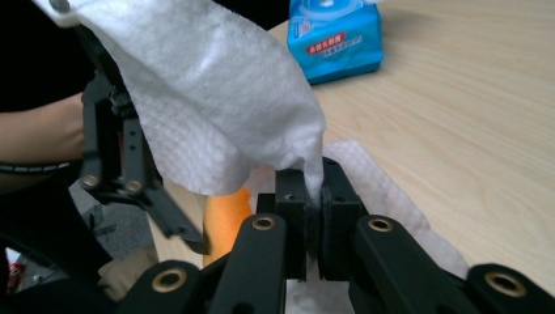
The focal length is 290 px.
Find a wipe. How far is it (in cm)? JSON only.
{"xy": [225, 102], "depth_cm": 8.0}
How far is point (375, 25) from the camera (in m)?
0.33
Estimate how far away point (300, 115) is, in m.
0.09
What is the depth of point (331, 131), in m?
0.31
